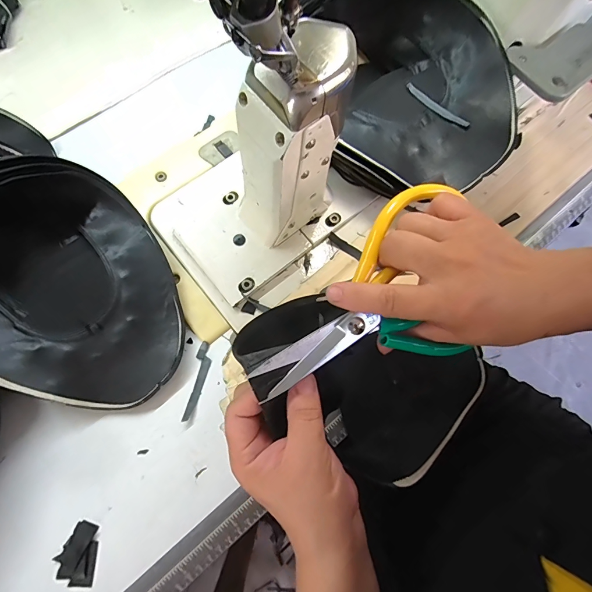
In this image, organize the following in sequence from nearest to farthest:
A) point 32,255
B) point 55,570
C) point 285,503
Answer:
point 285,503
point 55,570
point 32,255

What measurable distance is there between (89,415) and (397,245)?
29.8 centimetres

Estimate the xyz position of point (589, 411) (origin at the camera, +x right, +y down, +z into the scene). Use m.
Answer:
(0.835, 0.330, 1.025)

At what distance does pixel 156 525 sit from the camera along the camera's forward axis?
0.28 meters

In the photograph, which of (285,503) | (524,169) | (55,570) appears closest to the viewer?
(285,503)

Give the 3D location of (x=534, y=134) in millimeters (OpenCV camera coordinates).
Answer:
(274, -186, 414)

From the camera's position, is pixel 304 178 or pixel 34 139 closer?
pixel 304 178

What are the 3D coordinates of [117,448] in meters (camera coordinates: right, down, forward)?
(-0.154, 0.132, 0.310)

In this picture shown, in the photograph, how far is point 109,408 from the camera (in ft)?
1.04

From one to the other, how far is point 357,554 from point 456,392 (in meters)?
0.15

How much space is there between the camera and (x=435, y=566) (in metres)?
0.35

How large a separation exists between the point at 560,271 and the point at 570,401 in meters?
1.09

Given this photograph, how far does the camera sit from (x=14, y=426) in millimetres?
320

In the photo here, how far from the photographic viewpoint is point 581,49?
336 mm

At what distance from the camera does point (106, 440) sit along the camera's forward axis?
0.31 m

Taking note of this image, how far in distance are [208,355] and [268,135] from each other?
203 mm

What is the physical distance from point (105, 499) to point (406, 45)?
513mm

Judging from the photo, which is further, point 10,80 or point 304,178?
point 10,80

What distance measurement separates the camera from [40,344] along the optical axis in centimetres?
31.2

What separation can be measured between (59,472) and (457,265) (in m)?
0.35

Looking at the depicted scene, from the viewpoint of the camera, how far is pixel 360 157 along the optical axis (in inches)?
12.59

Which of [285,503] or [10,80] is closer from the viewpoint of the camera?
[285,503]

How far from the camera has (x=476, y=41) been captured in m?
0.32
